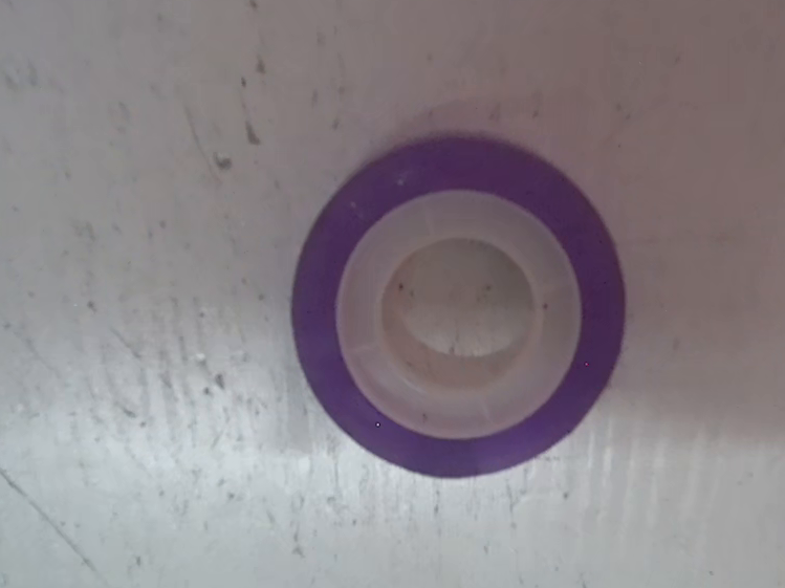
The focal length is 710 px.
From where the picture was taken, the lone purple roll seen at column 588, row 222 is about 11.2 centimeters away.
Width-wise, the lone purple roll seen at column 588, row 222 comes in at 5.5 centimeters.
